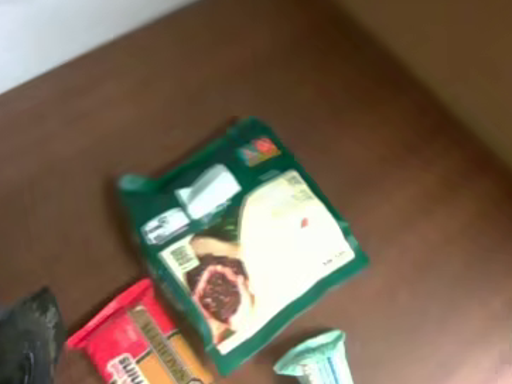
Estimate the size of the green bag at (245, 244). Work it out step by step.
True size ≈ 21.8 cm
Opposite edges: (186, 162), (296, 315)
Size in the image = √((296 - 186)² + (315 - 162)²) = 188 px
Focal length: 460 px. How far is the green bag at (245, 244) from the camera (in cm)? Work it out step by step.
Depth = focal length × true size / size in the image = 460 × 21.8 / 188 = 53.3 cm
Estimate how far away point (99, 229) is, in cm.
55.7
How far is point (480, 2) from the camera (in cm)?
52.3
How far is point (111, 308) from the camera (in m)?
0.493
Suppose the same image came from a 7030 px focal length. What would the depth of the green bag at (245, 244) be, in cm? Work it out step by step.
Depth = focal length × true size / size in the image = 7030 × 21.8 / 188 = 815.2 cm
